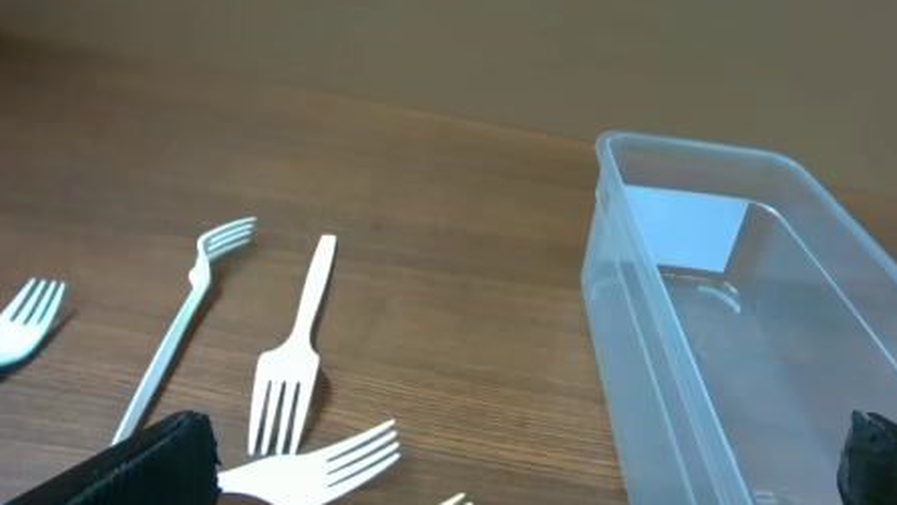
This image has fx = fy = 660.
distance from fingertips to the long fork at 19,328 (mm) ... 327
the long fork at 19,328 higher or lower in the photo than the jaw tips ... higher
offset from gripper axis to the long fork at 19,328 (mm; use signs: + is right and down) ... (-246, 114)
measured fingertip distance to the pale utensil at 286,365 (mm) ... 253
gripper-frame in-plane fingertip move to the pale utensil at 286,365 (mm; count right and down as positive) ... (-119, 133)
